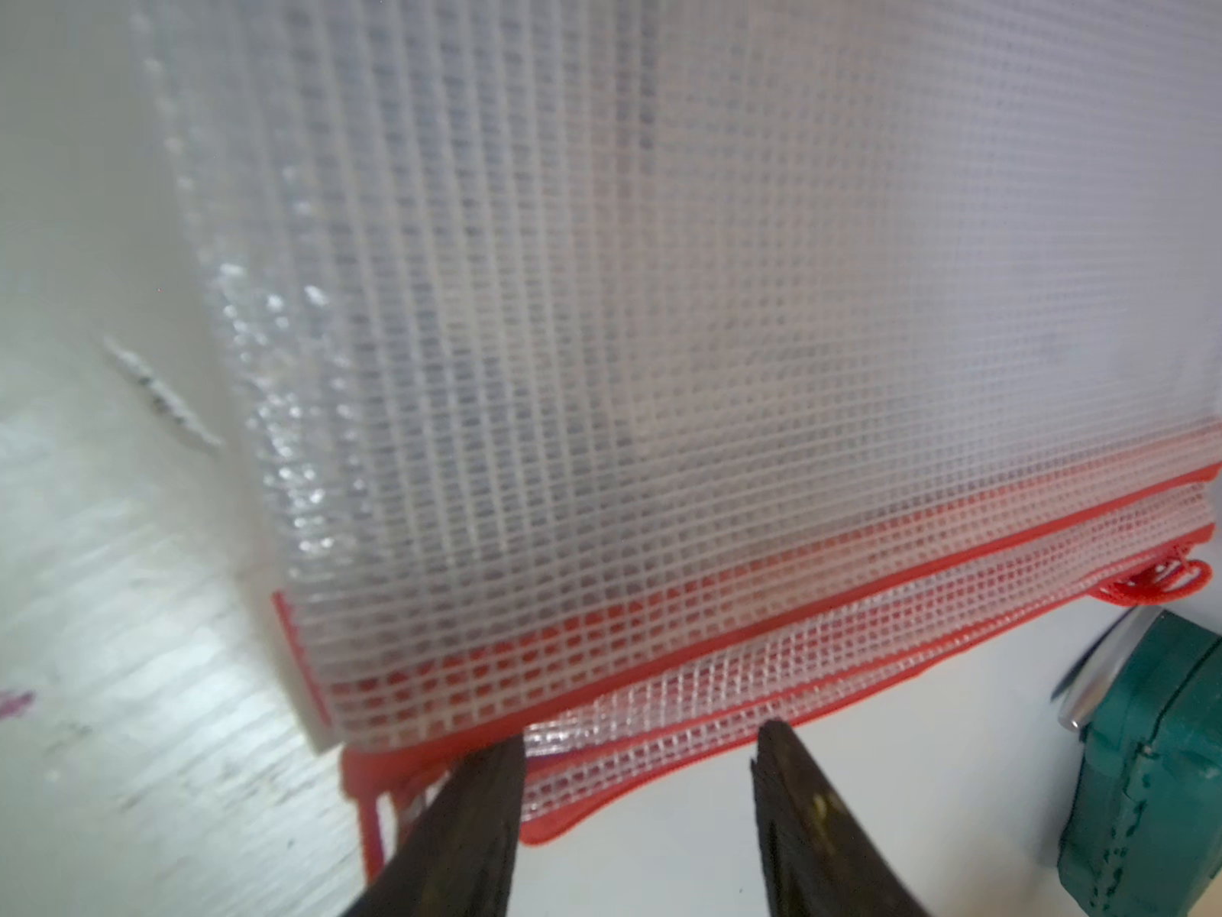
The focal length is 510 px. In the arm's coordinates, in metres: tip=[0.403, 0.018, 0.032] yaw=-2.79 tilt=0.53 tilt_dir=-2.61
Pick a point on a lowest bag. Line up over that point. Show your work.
Lowest bag: at (701, 739)
Spot straight below the gripper: (621, 715)
Error right in the image ≈ 0.020 m
Error up in the image ≈ -0.016 m
Image right, in the arm's axes = (cos(yaw), sin(yaw)) = (cos(-2.79), sin(-2.79)) = (-0.939, -0.344)
Image up, in the arm's axes = (-sin(yaw), cos(yaw)) = (0.344, -0.939)
Move = error right * image right + error up * image up = 0.020 * (-0.939, -0.344) + (-0.016) * (0.344, -0.939) = (-0.024, 0.008) m
Goal = tip + move = (0.403, 0.018) + (-0.024, 0.008) = (0.379, 0.026) m
Distance to move = sqrt((-0.024)^2 + 0.008^2) = 0.025 m
Lined up already (within 0.02 m)? 0.025 >= 0.02, so no
